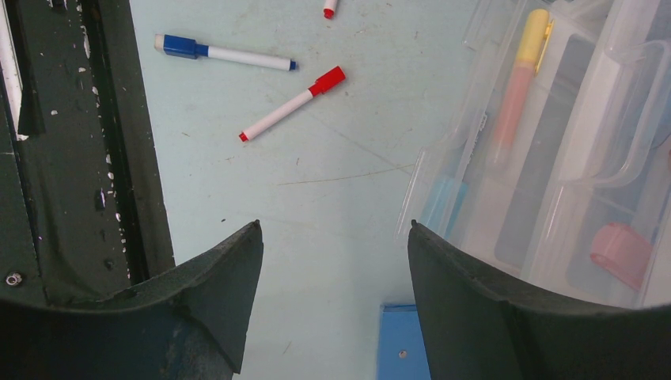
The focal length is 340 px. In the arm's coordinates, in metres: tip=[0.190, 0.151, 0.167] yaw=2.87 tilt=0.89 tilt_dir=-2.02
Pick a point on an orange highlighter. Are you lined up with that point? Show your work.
Orange highlighter: at (536, 33)
Spot straight below the gripper: (296, 205)
Error right in the image ≈ 0.160 m
Error up in the image ≈ 0.128 m
Image right, in the arm's axes = (cos(yaw), sin(yaw)) = (cos(2.87), sin(2.87)) = (-0.963, 0.268)
Image up, in the arm's axes = (-sin(yaw), cos(yaw)) = (-0.268, -0.963)
Move = error right × image right + error up × image up = 0.160 × (-0.963, 0.268) + 0.128 × (-0.268, -0.963) = (-0.188, -0.080) m
New position = tip + move = (0.190, 0.151) + (-0.188, -0.080) = (0.002, 0.071) m
Distance to move = √((-0.188)² + (-0.080)²) = 0.204 m
Lined up (within 0.02 m)? 0.204 ≥ 0.02, so no
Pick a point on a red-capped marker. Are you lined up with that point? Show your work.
Red-capped marker: at (334, 77)
Spot straight below the gripper: (296, 205)
Error right in the image ≈ 0.031 m
Error up in the image ≈ 0.112 m
Image right, in the arm's axes = (cos(yaw), sin(yaw)) = (cos(2.87), sin(2.87)) = (-0.963, 0.268)
Image up, in the arm's axes = (-sin(yaw), cos(yaw)) = (-0.268, -0.963)
Move = error right × image right + error up × image up = 0.031 × (-0.963, 0.268) + 0.112 × (-0.268, -0.963) = (-0.060, -0.100) m
New position = tip + move = (0.190, 0.151) + (-0.060, -0.100) = (0.130, 0.051) m
Distance to move = √((-0.060)² + (-0.100)²) = 0.117 m
Lined up (within 0.02 m)? 0.117 ≥ 0.02, so no
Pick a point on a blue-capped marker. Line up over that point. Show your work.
Blue-capped marker: at (178, 47)
Spot straight below the gripper: (296, 205)
Error right in the image ≈ -0.096 m
Error up in the image ≈ 0.127 m
Image right, in the arm's axes = (cos(yaw), sin(yaw)) = (cos(2.87), sin(2.87)) = (-0.963, 0.268)
Image up, in the arm's axes = (-sin(yaw), cos(yaw)) = (-0.268, -0.963)
Move = error right × image right + error up × image up = -0.096 × (-0.963, 0.268) + 0.127 × (-0.268, -0.963) = (0.058, -0.148) m
New position = tip + move = (0.190, 0.151) + (0.058, -0.148) = (0.248, 0.003) m
Distance to move = √(0.058² + (-0.148)²) = 0.159 m
Already lined up (within 0.02 m)? 0.159 ≥ 0.02, so no
